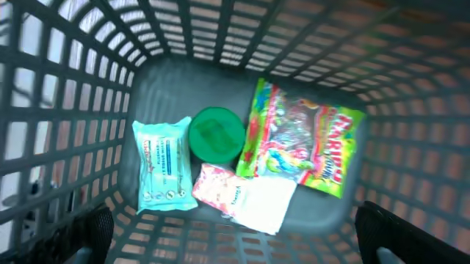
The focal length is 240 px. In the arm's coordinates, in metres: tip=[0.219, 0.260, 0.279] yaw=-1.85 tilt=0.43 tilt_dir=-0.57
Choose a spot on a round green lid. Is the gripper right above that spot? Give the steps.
Round green lid: pixel (217, 136)
Where the gripper would land: (214, 154)
Offset right in the picture ≈ 0.002 m
Offset up in the picture ≈ 0.021 m
Picture right, in the arm's axes = (cos(yaw), sin(yaw)) = (cos(-1.85), sin(-1.85)) = (-0.276, -0.961)
Picture up, in the arm's axes = (-sin(yaw), cos(yaw)) = (0.961, -0.276)
Move = offset right × picture right + offset up × picture up = 0.002 × (-0.276, -0.961) + 0.021 × (0.961, -0.276) = (0.020, -0.008) m
Target = tip + move = (0.219, 0.260) + (0.020, -0.008) = (0.239, 0.252) m
Distance to move = √(0.020² + (-0.008)²) = 0.022 m
Lined up (within 0.02 m)? 0.022 ≥ 0.02, so no
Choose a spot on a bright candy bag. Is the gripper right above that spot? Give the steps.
Bright candy bag: pixel (305, 139)
Where the gripper would land: (214, 154)
Offset right in the picture ≈ 0.127 m
Offset up in the picture ≈ 0.015 m
Picture right, in the arm's axes = (cos(yaw), sin(yaw)) = (cos(-1.85), sin(-1.85)) = (-0.276, -0.961)
Picture up, in the arm's axes = (-sin(yaw), cos(yaw)) = (0.961, -0.276)
Move = offset right × picture right + offset up × picture up = 0.127 × (-0.276, -0.961) + 0.015 × (0.961, -0.276) = (-0.021, -0.126) m
Target = tip + move = (0.219, 0.260) + (-0.021, -0.126) = (0.198, 0.134) m
Distance to move = √((-0.021)² + (-0.126)²) = 0.128 m
Lined up (within 0.02 m)? 0.128 ≥ 0.02, so no
